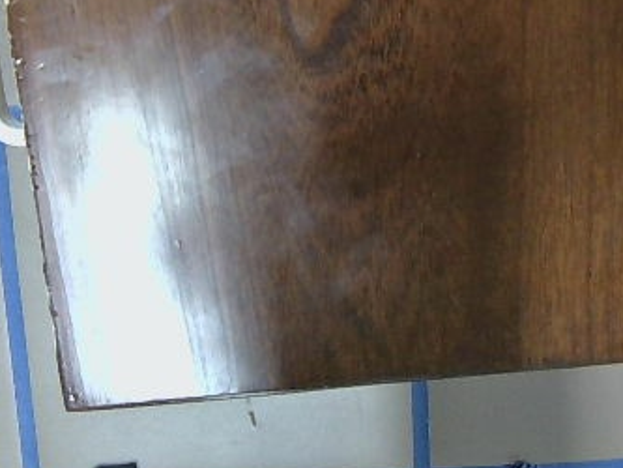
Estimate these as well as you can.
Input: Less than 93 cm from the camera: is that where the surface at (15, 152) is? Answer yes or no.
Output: Yes
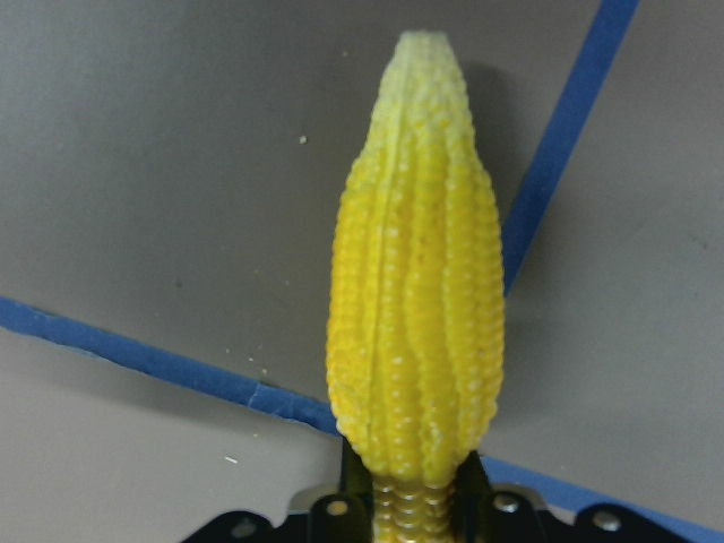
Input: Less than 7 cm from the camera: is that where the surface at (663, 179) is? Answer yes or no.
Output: No
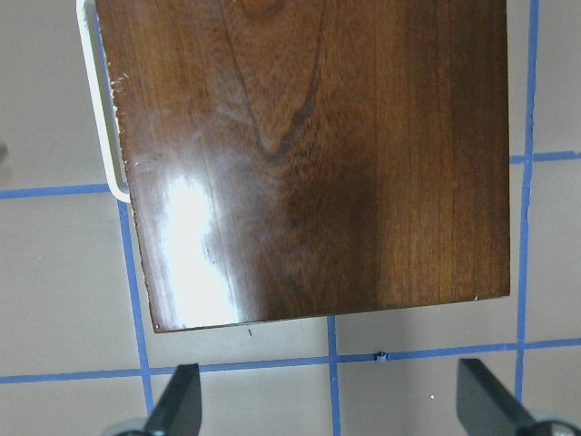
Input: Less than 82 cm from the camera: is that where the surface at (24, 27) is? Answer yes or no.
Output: Yes
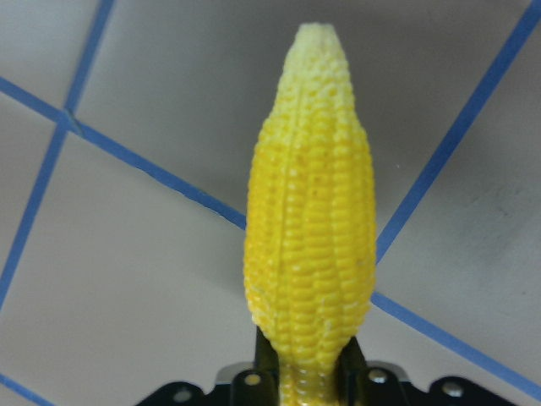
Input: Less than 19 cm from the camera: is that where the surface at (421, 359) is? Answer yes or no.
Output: No
